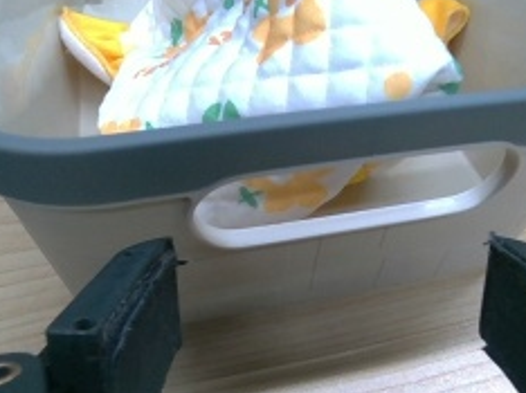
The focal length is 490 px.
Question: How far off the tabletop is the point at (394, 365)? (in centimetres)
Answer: Approximately 0.0 cm

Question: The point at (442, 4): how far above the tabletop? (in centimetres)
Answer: Approximately 5.3 cm

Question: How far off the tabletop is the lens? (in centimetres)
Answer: Approximately 15.5 cm

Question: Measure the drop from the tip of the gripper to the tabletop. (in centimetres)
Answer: Approximately 6.1 cm

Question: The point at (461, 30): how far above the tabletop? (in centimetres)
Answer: Approximately 4.7 cm

